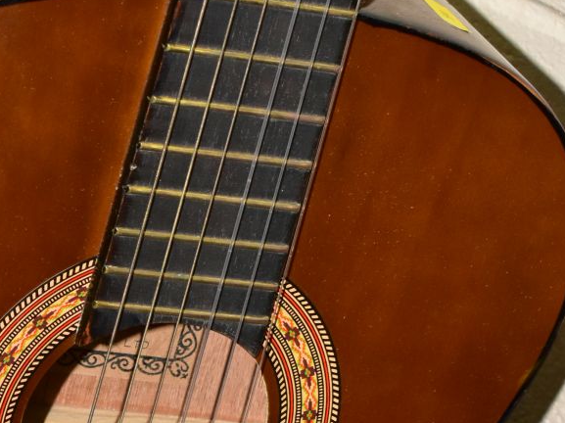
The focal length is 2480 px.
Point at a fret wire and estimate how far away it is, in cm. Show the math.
Position in the image: (203, 238)
Edge pixels: (115, 229), (289, 249)
Size in the image = sqrt((289 - 115)^2 + (249 - 229)^2) = 175 px
Physical size ≈ 5.9 cm
Distance = focal length * physical size / size in the image = 2480 * 5.9 / 175 = 83.6 cm
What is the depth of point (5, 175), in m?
0.806
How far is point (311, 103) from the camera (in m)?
0.810
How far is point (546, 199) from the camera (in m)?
0.852
